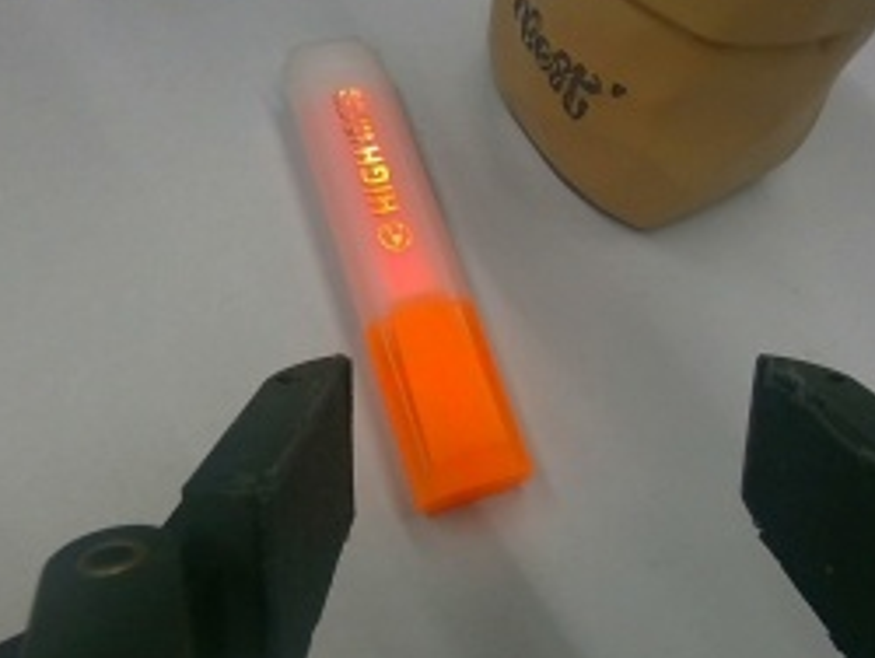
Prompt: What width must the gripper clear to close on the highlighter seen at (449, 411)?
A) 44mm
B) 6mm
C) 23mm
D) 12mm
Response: C)

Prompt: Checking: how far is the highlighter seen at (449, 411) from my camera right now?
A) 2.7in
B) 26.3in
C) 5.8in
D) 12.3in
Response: C)

